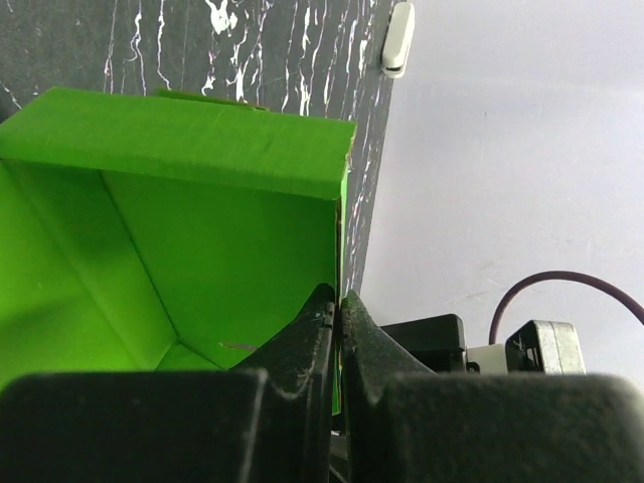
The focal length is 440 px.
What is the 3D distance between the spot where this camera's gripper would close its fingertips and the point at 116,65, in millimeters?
110

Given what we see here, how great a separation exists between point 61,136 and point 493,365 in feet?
0.801

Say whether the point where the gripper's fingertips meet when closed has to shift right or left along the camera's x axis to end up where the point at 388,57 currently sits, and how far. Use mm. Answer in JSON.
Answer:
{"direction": "right", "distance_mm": 85}

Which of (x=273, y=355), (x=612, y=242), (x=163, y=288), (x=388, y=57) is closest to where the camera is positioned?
(x=273, y=355)

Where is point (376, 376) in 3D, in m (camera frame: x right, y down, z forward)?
(0.010, 0.024, 0.076)

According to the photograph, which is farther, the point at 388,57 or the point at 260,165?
the point at 388,57

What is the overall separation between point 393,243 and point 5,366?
0.659 metres

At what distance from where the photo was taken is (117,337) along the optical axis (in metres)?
0.158

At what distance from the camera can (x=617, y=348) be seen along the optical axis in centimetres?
65.1

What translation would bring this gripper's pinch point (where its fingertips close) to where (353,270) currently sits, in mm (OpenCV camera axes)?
(43, 24, 504)

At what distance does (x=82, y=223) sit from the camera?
0.440 feet

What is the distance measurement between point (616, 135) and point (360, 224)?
16.63 inches

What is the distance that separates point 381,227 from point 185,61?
1.912 ft

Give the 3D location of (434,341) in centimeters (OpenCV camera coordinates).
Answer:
(6.7, 6.0, 25.6)

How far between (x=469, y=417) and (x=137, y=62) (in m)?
0.172

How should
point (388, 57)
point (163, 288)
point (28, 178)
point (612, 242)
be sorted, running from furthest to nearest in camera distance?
point (612, 242)
point (388, 57)
point (163, 288)
point (28, 178)

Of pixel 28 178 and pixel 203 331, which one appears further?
pixel 203 331

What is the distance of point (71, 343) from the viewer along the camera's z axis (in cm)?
13.7

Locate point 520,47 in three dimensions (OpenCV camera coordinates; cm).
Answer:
(32.1, -31.2, 68.4)

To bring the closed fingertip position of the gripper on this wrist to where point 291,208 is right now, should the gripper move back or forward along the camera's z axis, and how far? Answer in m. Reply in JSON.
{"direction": "back", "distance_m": 0.018}

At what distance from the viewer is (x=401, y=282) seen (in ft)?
2.425

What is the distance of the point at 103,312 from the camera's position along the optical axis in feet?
0.487

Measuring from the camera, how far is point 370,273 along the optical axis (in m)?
0.753

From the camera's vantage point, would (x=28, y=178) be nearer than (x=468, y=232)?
Yes

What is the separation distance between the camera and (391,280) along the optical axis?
2.440 ft

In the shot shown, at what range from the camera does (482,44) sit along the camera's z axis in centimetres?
70.0

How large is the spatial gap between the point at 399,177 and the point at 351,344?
26.28 inches
